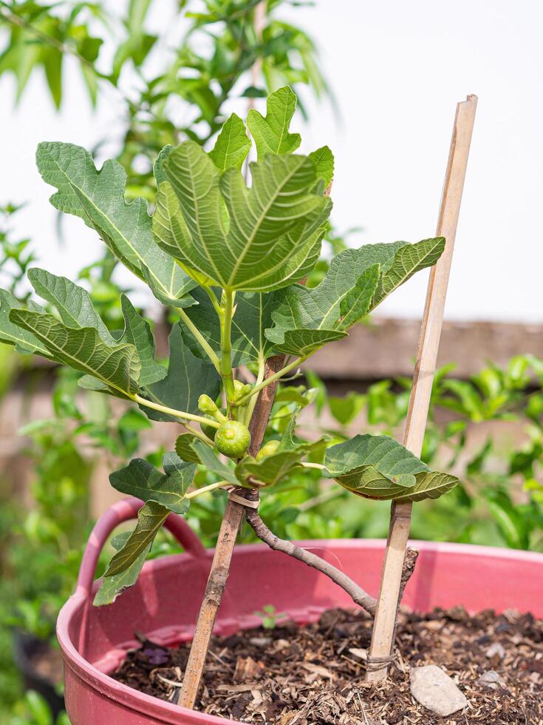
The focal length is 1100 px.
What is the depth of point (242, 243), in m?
0.720
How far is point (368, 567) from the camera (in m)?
1.030
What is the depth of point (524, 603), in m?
1.049
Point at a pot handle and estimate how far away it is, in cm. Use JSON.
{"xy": [117, 518], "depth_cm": 91.1}
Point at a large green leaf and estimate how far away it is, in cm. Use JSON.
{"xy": [345, 292], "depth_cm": 81.4}
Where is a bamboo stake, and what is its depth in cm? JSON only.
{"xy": [419, 388], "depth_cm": 87.1}
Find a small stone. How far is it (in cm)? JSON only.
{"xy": [436, 690], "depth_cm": 85.1}
